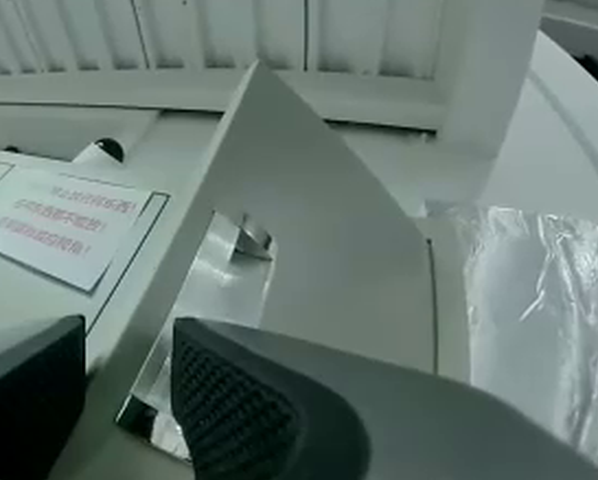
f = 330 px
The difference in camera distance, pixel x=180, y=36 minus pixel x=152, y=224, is 33.1 inches.
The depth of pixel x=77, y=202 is 14.0 inches.
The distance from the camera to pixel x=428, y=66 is 51.1 inches.
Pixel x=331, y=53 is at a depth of 50.3 inches.
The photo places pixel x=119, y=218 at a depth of 13.8 inches.
